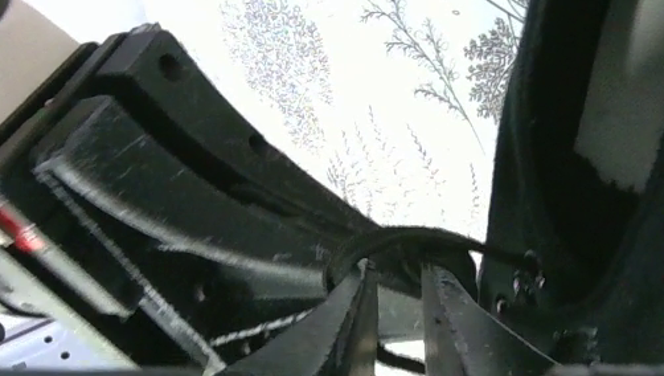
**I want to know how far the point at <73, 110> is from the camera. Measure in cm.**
Somewhere near 14.1 cm.

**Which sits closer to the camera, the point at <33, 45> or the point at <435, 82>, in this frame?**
That's the point at <33, 45>.

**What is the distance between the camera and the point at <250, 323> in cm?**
Somewhere near 17.4 cm.

